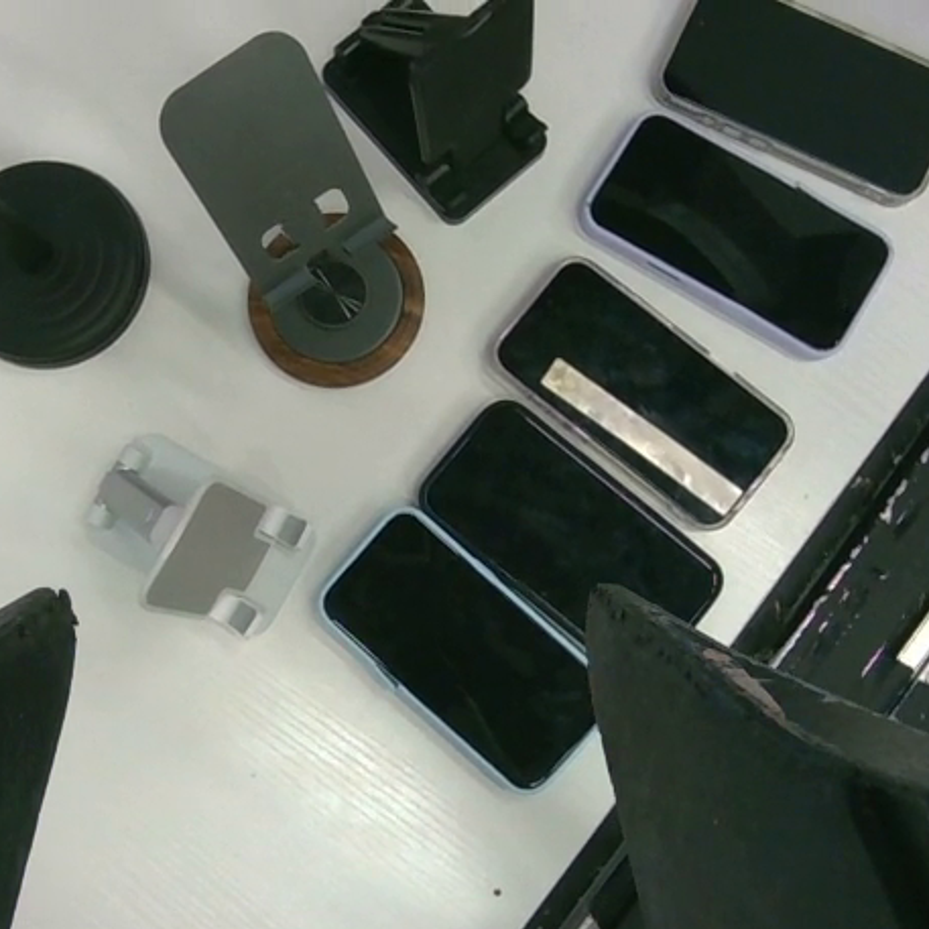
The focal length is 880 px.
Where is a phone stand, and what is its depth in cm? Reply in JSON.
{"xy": [218, 547], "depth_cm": 39.9}
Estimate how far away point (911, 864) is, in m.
0.064
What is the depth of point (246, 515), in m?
0.408
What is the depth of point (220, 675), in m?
0.459
